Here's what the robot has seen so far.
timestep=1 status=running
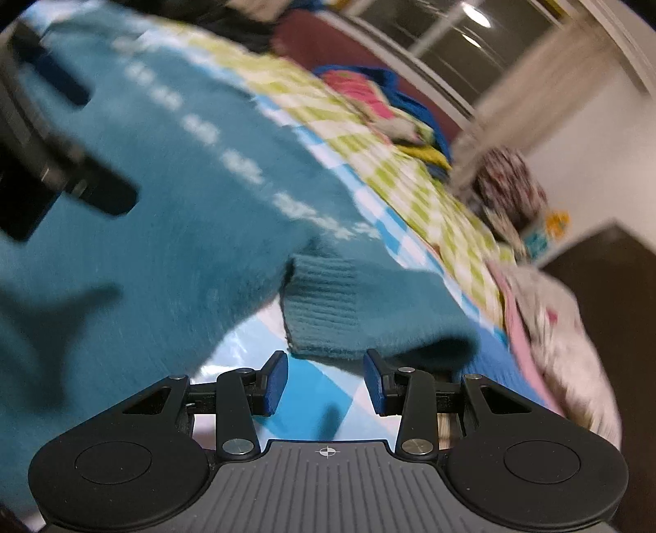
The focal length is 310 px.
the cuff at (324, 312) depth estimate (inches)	8.5
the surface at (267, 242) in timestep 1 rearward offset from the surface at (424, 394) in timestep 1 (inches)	5.6
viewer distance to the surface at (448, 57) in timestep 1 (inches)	67.8
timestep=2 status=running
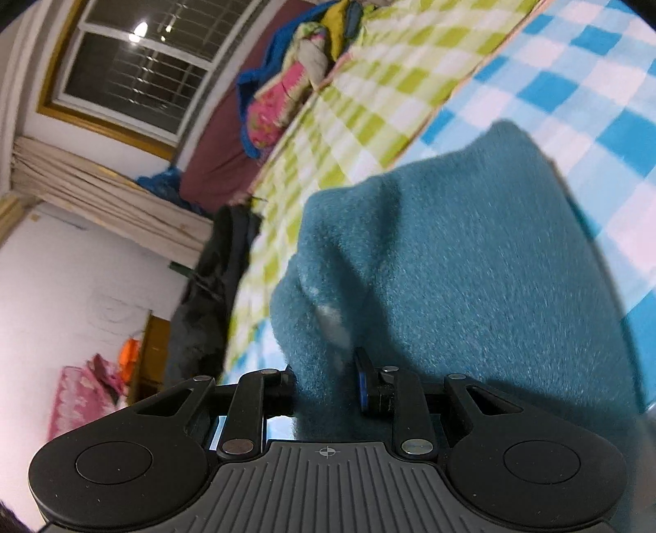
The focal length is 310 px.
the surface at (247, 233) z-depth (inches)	30.6
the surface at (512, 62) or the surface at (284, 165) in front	surface at (512, 62)
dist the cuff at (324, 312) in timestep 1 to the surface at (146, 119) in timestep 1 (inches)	9.4
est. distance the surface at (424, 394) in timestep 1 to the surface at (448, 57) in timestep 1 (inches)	100.5
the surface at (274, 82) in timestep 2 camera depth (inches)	50.5
